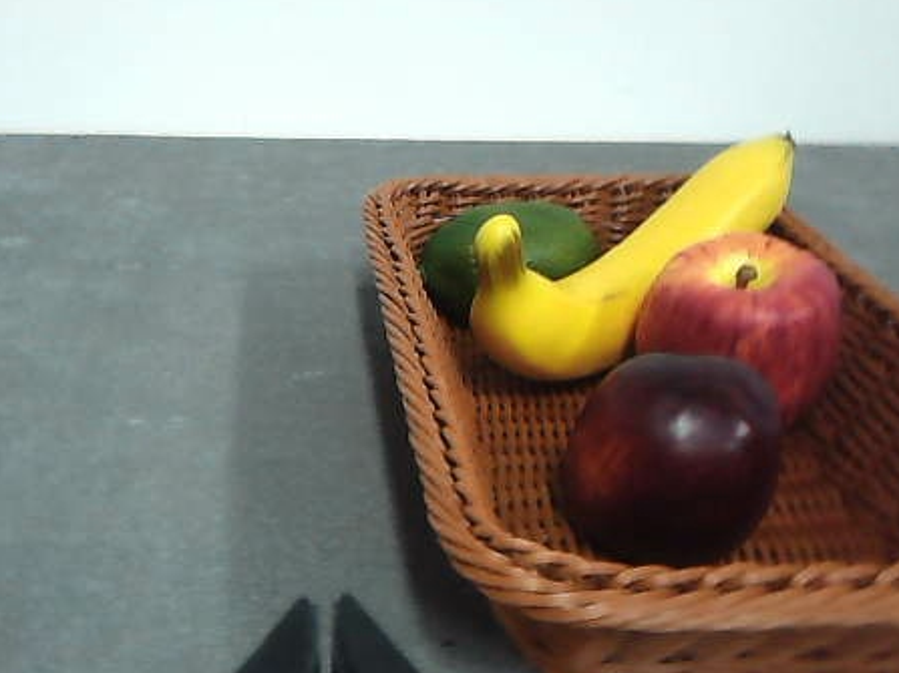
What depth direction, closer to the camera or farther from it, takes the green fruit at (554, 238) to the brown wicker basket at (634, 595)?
closer
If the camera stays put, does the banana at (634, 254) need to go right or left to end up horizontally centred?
left
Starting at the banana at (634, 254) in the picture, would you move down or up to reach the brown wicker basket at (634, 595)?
down
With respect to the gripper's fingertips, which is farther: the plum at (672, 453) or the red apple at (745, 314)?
red apple
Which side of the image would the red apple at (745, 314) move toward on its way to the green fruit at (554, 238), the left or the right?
left
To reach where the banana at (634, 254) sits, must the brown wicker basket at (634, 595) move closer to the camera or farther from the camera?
farther
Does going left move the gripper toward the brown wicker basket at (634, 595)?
no
